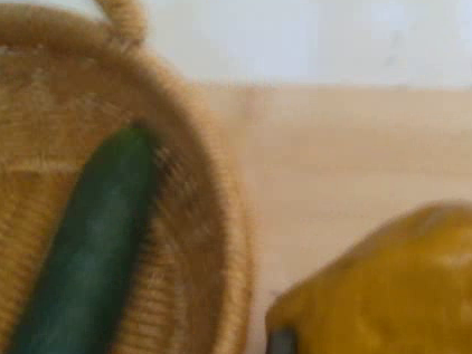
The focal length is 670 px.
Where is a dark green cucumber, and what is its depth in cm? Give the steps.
Pixel: (66, 325)
Edge pixels: (23, 308), (114, 340)
Span in the image = sqrt((114 - 23)^2 + (340 - 308)^2) = 96 px
Physical span: about 3.7 cm
Distance = focal length * physical span / span in the image = 670 * 3.7 / 96 = 25.8 cm
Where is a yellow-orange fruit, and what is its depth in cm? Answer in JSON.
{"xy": [423, 315], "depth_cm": 15.9}
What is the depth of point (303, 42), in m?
0.346
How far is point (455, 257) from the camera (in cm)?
15.8
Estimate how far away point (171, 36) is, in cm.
35.9
